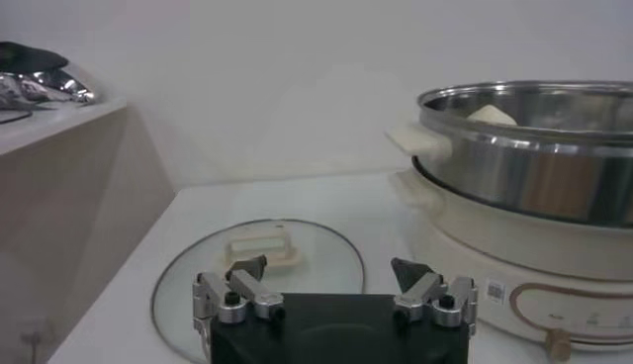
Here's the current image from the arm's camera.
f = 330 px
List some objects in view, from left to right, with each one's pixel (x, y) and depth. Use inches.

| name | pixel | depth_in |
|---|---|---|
| shiny silver object | [43, 90] | 22.0 |
| glass pot lid | [303, 256] | 18.6 |
| white electric cooker | [564, 286] | 11.2 |
| shiny silver object | [569, 157] | 9.4 |

